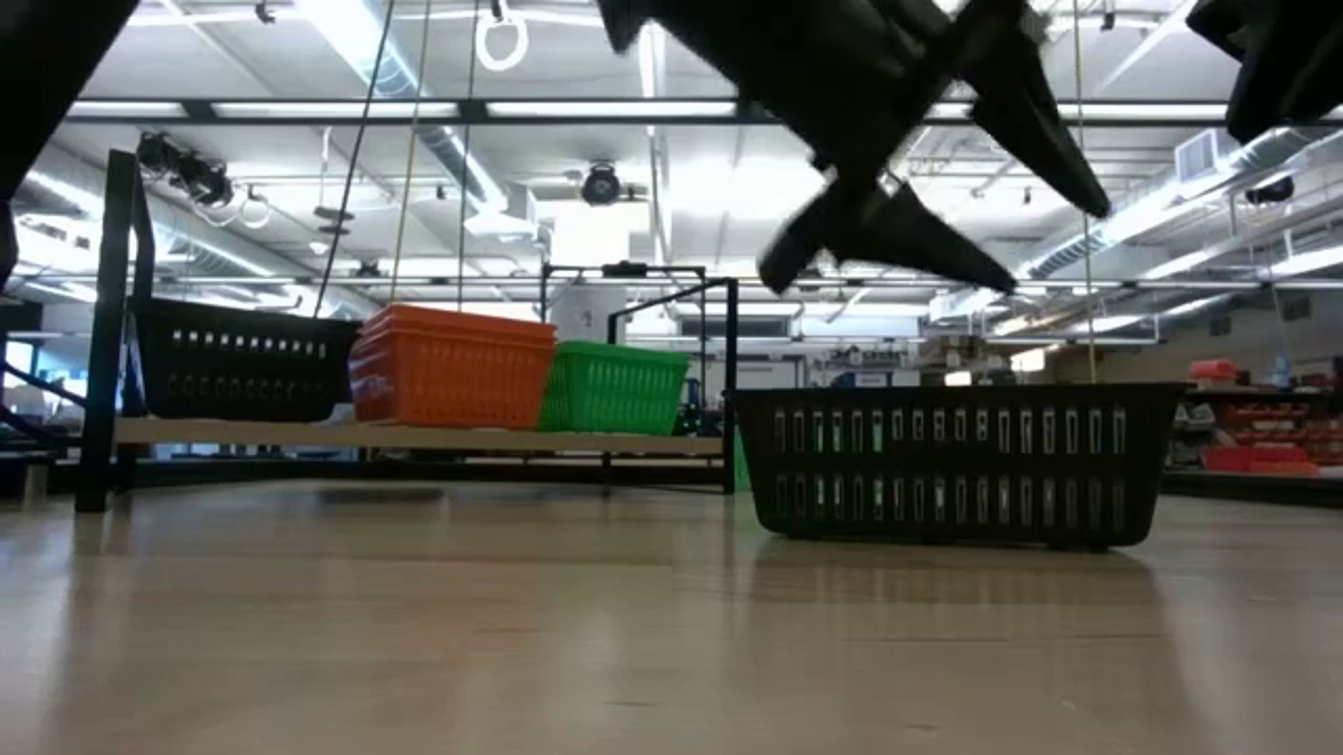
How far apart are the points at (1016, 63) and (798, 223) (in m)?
0.108
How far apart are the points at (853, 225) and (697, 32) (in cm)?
10.4
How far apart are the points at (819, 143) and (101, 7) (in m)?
0.391
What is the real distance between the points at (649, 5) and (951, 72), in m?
0.128
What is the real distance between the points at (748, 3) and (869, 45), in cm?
5.0
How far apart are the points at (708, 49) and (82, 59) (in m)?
0.351
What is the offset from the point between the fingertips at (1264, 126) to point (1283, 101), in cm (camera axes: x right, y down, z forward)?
2.0, -1.6, 1.3
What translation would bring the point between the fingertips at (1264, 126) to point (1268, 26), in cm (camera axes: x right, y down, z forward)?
1.8, -5.2, 1.9
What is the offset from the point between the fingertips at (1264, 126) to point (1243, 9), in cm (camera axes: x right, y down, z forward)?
2.1, -6.9, 3.6
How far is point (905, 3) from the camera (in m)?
0.279
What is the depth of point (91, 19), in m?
0.367
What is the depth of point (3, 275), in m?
0.392
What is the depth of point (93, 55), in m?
0.377
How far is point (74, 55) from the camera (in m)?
0.370
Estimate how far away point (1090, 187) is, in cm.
25.4
